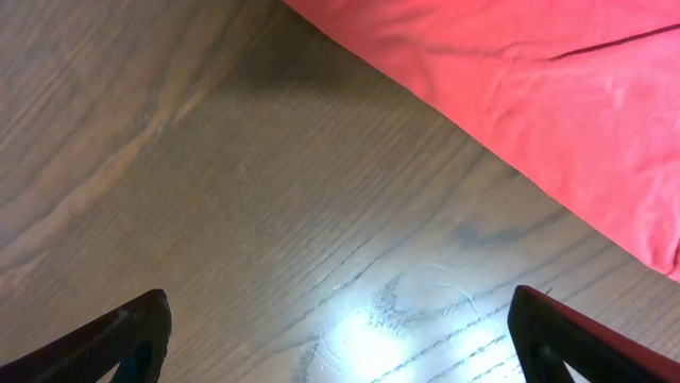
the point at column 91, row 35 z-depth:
23.7 cm.
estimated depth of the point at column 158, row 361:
9.3 cm.
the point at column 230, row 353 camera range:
25.2 cm.
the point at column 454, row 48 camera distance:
21.4 cm.
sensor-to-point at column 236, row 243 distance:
24.2 cm.
